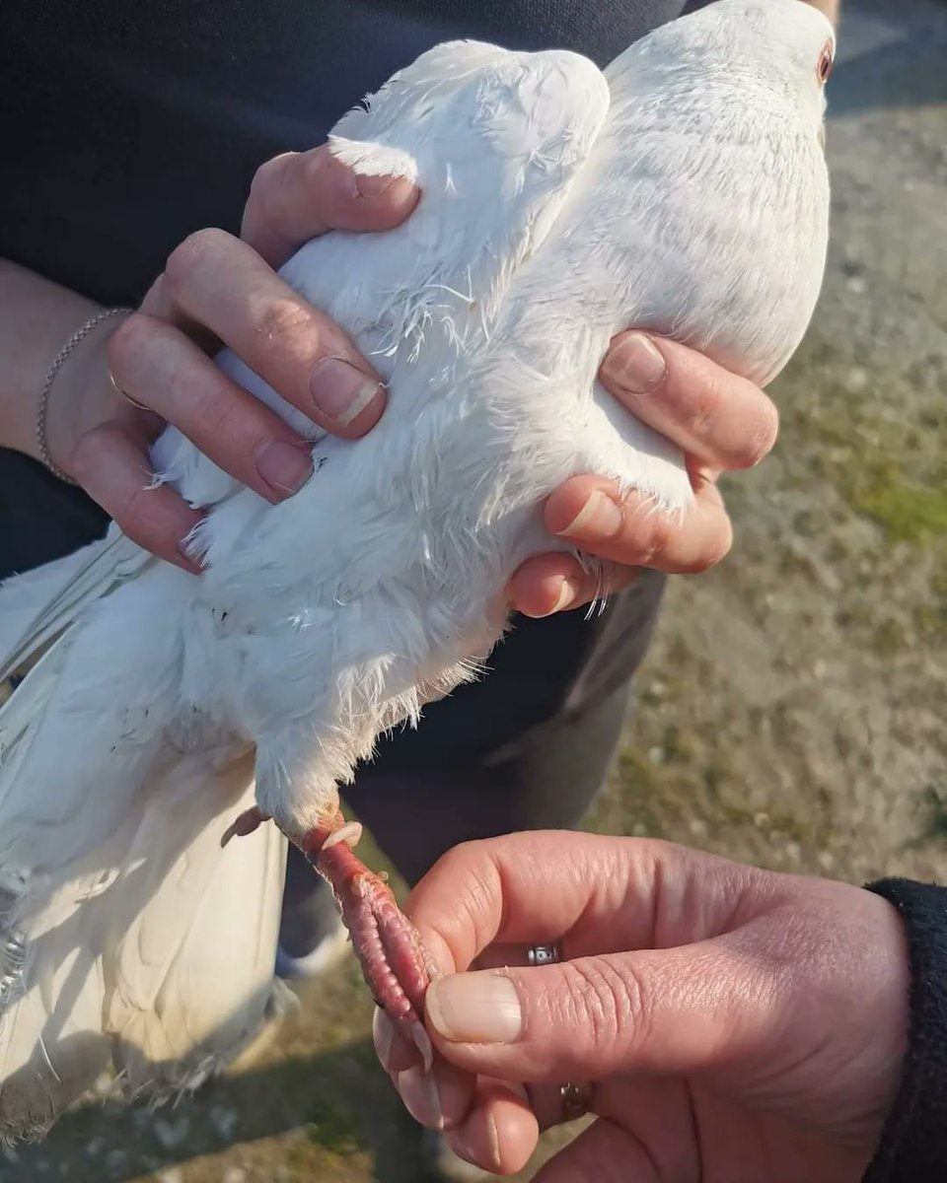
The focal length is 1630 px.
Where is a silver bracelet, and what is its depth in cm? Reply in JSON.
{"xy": [51, 379], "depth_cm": 44.2}
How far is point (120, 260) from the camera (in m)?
0.450
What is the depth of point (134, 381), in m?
0.392
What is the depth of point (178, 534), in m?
0.396
